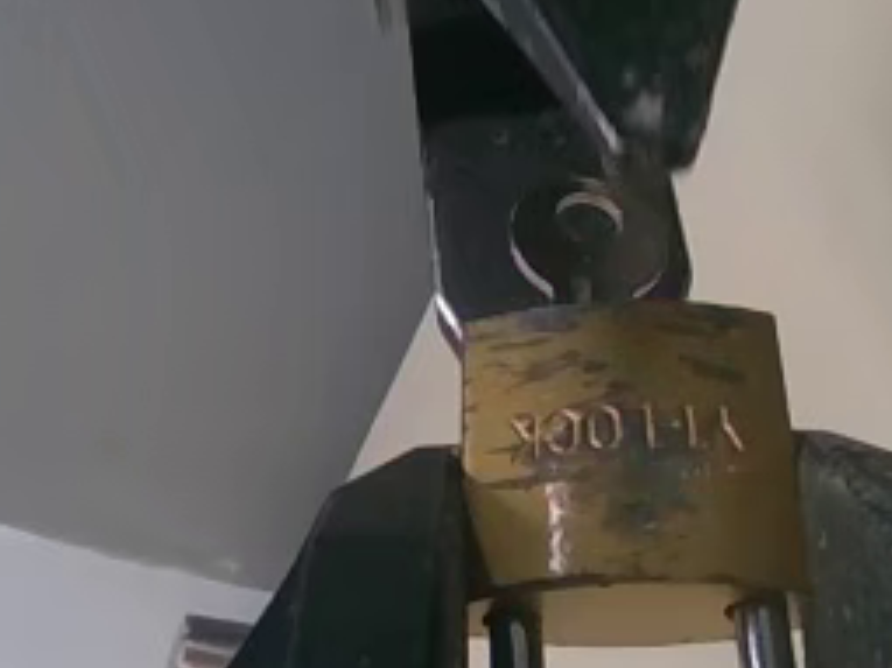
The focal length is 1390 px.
the brass padlock at column 631, row 456 distance from viewpoint: 91 millimetres
breadth of the brass padlock at column 631, row 456: 22 millimetres
